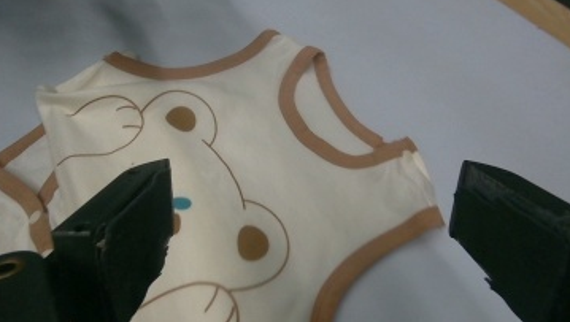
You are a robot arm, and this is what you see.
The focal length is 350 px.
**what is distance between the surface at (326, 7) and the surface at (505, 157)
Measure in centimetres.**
I get 21.8 centimetres.

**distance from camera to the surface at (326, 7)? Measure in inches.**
Depth: 13.8 inches.

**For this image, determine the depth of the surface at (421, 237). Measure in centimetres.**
Around 22.0 centimetres.

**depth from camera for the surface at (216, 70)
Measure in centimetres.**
29.2 centimetres, roughly.

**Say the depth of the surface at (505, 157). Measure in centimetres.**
About 25.8 centimetres.

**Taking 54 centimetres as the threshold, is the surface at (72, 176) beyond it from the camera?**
No.

